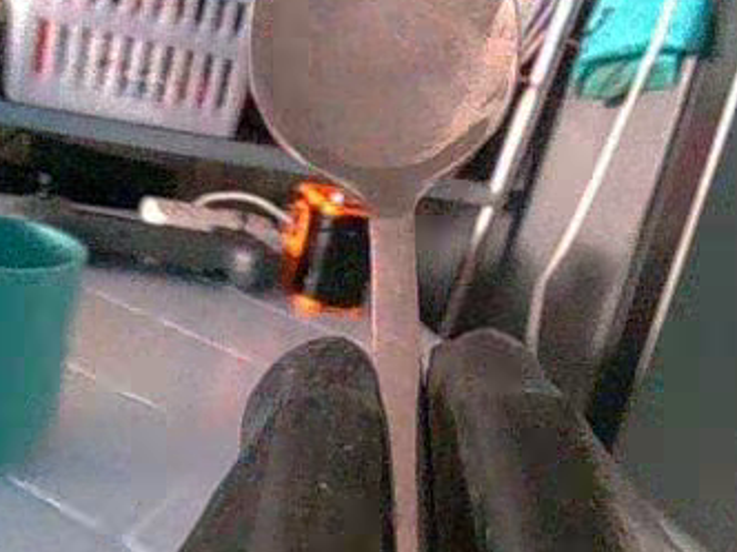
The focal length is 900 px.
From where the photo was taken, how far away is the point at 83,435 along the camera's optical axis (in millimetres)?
410

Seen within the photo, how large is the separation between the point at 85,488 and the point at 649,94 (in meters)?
0.71

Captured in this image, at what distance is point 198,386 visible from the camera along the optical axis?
1.640ft

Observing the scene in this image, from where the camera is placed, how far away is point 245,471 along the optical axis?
7.1cm

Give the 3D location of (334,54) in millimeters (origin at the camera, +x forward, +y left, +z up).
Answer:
(127, 5, 31)

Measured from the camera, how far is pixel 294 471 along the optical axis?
68 mm

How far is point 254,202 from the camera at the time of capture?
32.67 inches

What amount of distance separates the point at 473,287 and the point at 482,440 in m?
1.00

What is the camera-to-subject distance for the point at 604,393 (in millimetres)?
914

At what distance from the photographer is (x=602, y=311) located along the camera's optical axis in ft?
2.99

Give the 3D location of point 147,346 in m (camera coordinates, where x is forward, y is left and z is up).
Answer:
(0.539, 0.135, -0.043)

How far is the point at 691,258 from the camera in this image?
2.831 feet

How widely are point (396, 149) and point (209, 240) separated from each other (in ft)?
1.91

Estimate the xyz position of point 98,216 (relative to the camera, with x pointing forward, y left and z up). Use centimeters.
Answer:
(65.7, 20.1, 4.5)

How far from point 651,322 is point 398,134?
80.3 cm

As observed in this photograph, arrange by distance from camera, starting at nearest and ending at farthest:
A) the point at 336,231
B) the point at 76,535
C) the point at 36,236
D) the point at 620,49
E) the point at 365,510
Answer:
the point at 365,510
the point at 76,535
the point at 36,236
the point at 336,231
the point at 620,49

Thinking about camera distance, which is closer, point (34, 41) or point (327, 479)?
point (327, 479)

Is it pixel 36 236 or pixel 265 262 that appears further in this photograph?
pixel 265 262

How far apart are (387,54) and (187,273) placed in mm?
596

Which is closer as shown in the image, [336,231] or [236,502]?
[236,502]

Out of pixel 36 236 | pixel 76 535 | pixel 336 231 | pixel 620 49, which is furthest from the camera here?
pixel 620 49

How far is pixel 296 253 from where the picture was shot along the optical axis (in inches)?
28.33

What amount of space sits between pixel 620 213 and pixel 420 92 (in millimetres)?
819
